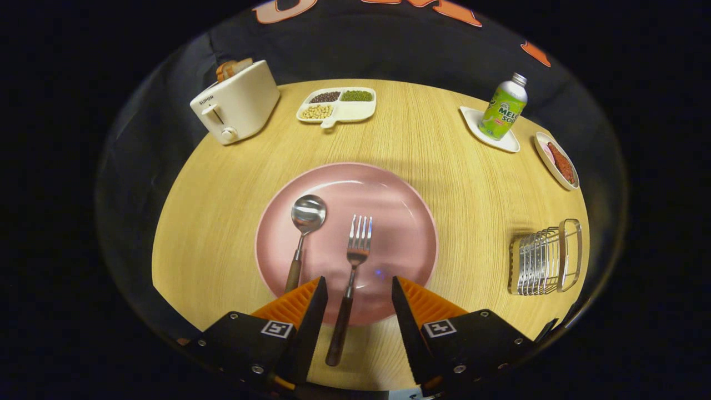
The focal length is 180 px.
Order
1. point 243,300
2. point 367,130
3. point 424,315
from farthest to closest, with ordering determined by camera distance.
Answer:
point 367,130 → point 243,300 → point 424,315

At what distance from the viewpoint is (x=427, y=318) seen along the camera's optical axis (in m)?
0.079

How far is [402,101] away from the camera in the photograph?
0.336 metres

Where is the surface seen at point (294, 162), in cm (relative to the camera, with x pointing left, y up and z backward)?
(10.5, 8.2, -26.9)

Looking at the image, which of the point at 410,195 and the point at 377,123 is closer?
the point at 410,195

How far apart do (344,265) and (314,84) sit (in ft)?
1.804

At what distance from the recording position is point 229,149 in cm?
30.0

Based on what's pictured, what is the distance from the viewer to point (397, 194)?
0.220 metres

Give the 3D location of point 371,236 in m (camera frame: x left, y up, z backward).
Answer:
(-0.013, -0.039, -0.206)

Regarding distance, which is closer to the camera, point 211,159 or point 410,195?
point 410,195

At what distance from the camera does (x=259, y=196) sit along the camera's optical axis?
245 mm

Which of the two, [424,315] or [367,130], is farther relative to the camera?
[367,130]

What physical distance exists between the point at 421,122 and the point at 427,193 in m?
0.177

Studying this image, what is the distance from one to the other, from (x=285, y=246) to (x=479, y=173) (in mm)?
306

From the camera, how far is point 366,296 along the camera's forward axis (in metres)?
0.174

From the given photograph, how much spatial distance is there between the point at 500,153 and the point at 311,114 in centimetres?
38.1

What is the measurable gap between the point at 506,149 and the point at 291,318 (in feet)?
1.397

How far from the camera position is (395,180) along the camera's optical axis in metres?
0.215

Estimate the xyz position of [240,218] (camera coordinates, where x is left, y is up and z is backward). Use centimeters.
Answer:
(17.8, -1.8, -23.0)

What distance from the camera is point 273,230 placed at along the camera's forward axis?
19.8 centimetres

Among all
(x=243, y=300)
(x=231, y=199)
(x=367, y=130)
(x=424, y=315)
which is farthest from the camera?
(x=367, y=130)

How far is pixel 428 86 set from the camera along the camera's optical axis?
1.258 ft

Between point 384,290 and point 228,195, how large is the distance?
0.942 ft
